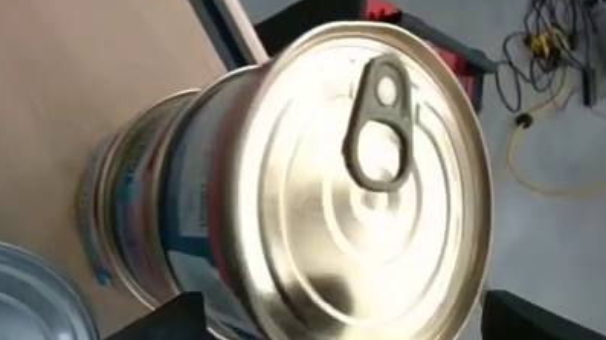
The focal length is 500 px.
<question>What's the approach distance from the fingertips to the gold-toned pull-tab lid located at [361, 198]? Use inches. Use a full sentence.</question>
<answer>The gold-toned pull-tab lid located at [361, 198] lies ahead of the gripper tips, along the gripper axis, by 0.5 in.</answer>
